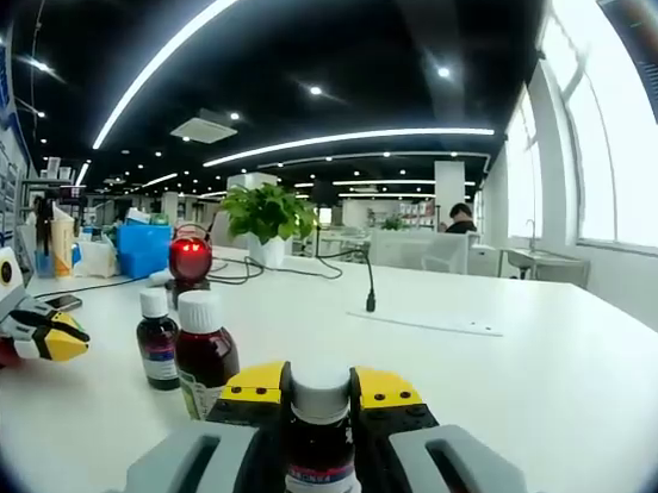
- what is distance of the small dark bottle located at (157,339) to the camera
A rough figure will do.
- That's 18 cm.
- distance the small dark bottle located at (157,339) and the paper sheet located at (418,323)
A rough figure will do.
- Around 40 cm.
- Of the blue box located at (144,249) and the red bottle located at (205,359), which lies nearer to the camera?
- The red bottle is closer.
